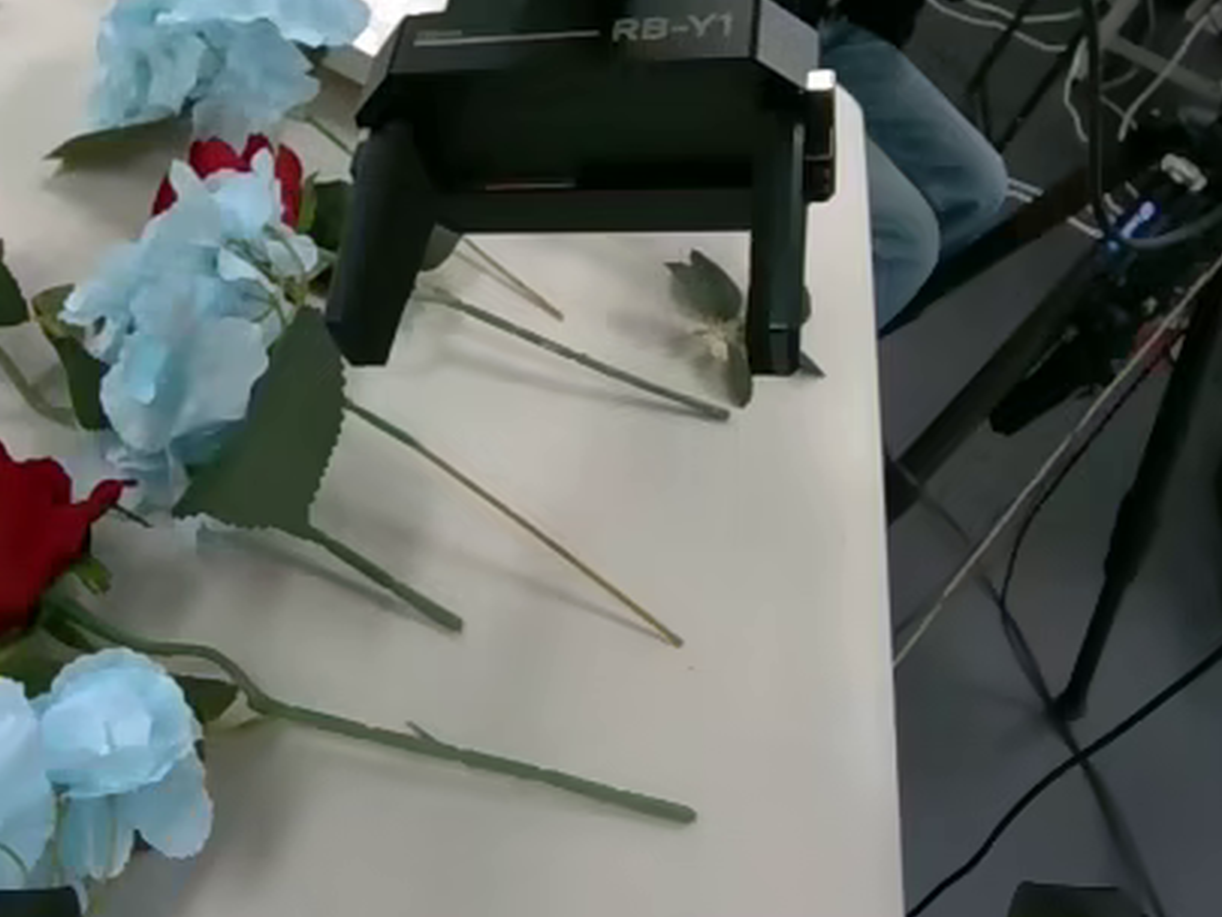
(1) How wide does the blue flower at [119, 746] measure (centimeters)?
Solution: 4.0cm
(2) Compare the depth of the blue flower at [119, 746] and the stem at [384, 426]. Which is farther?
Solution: The stem
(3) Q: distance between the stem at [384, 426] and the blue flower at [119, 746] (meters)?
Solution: 0.248m
